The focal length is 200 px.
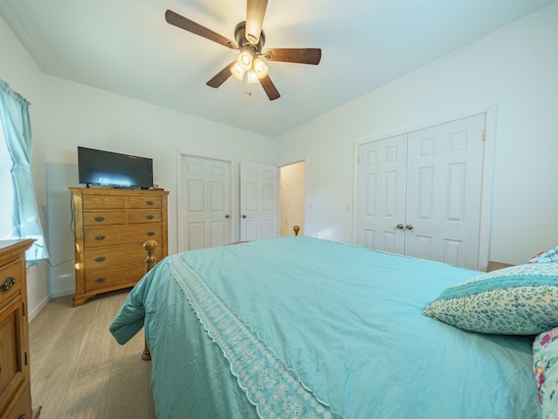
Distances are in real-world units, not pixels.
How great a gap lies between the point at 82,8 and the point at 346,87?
243 cm

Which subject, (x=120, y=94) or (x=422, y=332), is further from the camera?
(x=120, y=94)

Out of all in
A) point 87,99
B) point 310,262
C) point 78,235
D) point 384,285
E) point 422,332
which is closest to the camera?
point 422,332

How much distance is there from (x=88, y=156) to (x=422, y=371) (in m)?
3.17

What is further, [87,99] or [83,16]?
[87,99]

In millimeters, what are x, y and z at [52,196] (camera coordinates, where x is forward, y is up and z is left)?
(2339, 149, 2597)

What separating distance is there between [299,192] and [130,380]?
4061 millimetres

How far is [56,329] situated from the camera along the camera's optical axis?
1756 millimetres

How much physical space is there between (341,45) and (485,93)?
1300mm

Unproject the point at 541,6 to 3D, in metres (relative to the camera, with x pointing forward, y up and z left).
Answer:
(1.40, 1.47, -1.90)

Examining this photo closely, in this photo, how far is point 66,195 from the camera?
241 centimetres

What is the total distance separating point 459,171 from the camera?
6.01ft

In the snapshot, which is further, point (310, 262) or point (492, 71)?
point (492, 71)

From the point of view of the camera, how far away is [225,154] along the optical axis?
140 inches

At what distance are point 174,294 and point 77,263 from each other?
204 centimetres

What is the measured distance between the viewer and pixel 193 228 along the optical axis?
3.30m

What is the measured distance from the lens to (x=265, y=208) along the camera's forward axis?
3.94m

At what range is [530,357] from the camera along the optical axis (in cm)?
47

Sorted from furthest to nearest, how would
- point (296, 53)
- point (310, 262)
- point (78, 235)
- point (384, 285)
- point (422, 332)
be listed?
point (78, 235) → point (296, 53) → point (310, 262) → point (384, 285) → point (422, 332)

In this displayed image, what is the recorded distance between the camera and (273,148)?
4.14 meters

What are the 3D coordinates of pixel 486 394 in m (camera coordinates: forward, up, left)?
(0.40, -0.38, -0.42)

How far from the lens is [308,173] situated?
3.35 meters

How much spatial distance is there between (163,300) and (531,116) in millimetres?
2752
